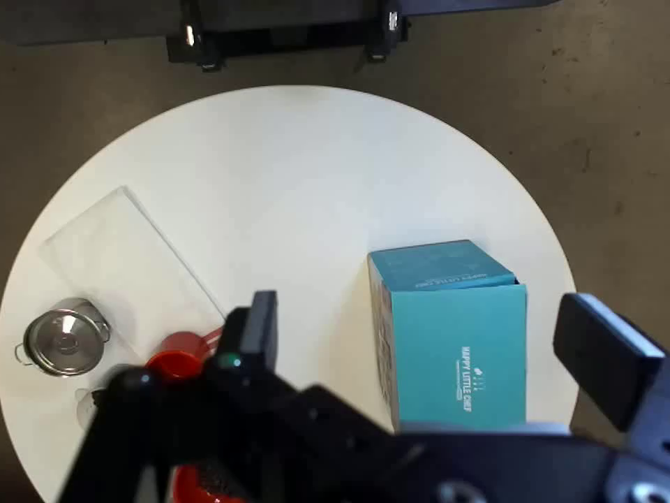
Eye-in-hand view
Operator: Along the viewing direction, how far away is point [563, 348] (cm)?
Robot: Approx. 16.0 centimetres.
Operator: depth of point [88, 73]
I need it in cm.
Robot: Approx. 140.6 centimetres.
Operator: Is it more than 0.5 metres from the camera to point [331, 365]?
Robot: Yes.
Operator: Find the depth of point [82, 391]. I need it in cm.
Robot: Approx. 78.3 centimetres.
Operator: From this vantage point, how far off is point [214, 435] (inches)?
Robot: Approx. 4.4 inches.
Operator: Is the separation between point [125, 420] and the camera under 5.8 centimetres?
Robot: No.
